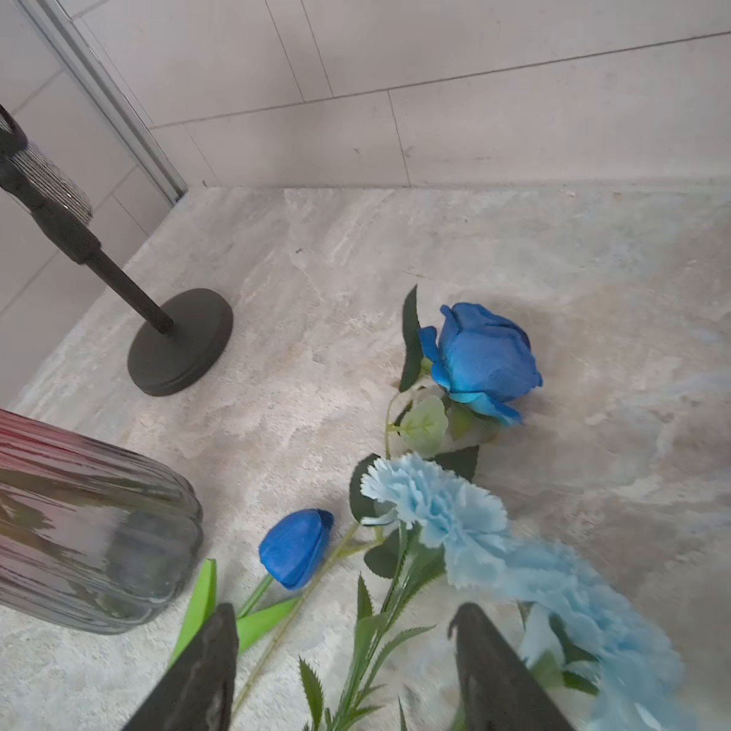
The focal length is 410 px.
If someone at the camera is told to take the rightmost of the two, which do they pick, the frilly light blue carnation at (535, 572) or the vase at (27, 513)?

the frilly light blue carnation

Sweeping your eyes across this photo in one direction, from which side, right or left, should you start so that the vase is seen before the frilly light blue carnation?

left

